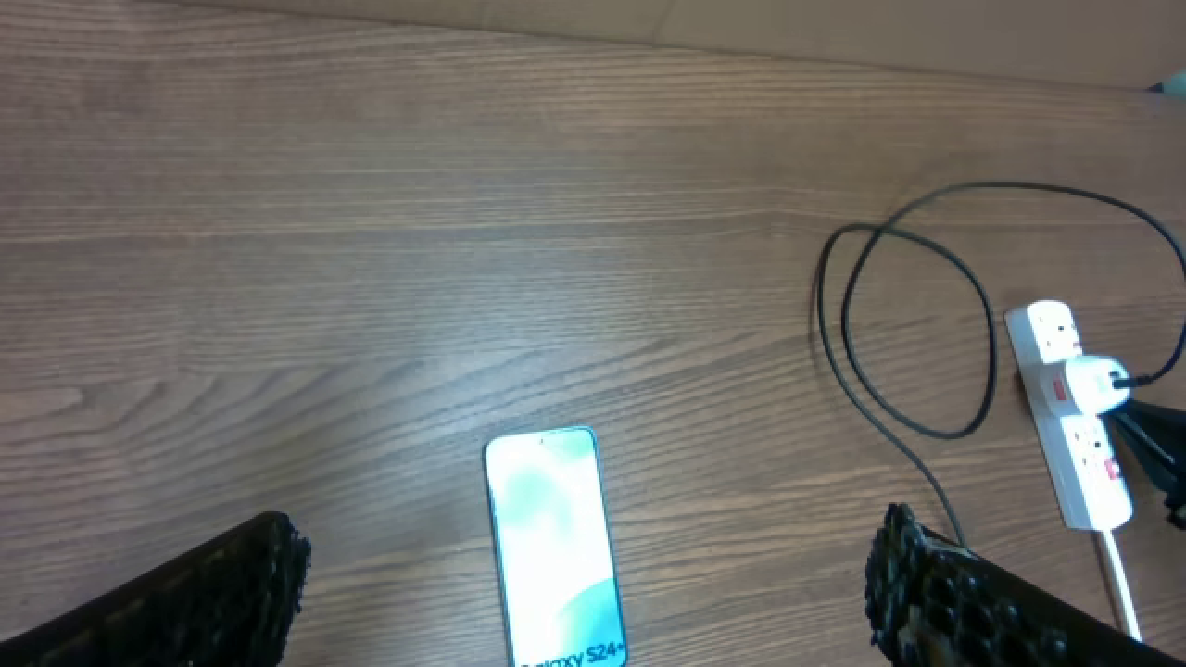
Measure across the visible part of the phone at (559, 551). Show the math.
Actual size: about 7.5 cm
Edge pixels: (499, 559), (611, 545)
Size in pixels = sqrt((611 - 499)^2 + (559 - 545)^2) = 113 px
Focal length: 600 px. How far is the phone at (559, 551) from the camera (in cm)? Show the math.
Depth = focal length * actual size / size in pixels = 600 * 7.5 / 113 = 39.8 cm
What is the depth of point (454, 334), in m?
0.41
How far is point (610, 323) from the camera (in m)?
0.45
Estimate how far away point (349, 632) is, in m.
0.35
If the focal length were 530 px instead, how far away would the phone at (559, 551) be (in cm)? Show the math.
Depth = focal length * actual size / size in pixels = 530 * 7.5 / 113 = 35.2 cm
